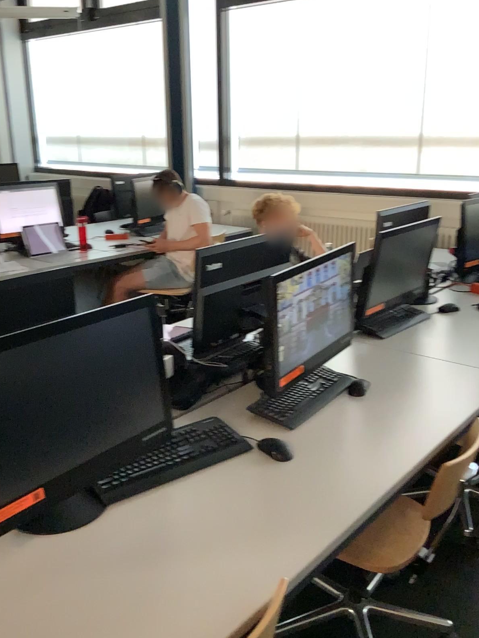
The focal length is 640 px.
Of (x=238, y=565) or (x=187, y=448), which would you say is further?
(x=187, y=448)

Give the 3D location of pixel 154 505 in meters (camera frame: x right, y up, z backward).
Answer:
(-0.20, -0.44, -1.51)

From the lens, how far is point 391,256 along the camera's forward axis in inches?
107

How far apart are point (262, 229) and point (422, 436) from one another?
114 centimetres

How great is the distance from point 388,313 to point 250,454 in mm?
1377

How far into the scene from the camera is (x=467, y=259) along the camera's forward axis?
3.68m

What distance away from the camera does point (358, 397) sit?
6.98 ft

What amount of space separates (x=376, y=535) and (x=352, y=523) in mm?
494

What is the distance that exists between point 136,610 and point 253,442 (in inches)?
27.6

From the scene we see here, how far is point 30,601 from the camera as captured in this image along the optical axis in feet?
3.93

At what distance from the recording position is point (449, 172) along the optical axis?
188 inches

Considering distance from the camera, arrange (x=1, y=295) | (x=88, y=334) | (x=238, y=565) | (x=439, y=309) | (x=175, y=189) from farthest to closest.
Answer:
(x=175, y=189) > (x=439, y=309) > (x=1, y=295) > (x=88, y=334) > (x=238, y=565)

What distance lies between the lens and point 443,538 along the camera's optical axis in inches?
99.7

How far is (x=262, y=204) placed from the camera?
2.78 metres

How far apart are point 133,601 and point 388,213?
2.15m

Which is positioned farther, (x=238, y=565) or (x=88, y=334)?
(x=88, y=334)

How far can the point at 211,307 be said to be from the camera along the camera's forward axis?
2255mm

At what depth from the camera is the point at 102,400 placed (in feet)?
4.92

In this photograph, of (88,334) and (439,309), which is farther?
(439,309)

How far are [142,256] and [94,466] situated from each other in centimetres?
343

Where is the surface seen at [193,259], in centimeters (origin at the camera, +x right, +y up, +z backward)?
(-16, 21, -228)

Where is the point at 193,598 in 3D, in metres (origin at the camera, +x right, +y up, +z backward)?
(-0.09, -0.53, -1.21)

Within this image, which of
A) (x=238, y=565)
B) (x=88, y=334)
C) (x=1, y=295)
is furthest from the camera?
(x=1, y=295)
